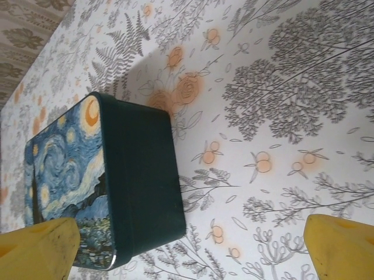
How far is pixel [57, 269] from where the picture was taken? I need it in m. 0.081
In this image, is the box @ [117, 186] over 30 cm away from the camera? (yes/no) no
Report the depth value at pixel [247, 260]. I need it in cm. 16.5
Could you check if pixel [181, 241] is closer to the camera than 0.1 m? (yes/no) no
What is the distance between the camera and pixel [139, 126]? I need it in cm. 19.0
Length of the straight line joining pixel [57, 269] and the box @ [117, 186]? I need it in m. 0.078
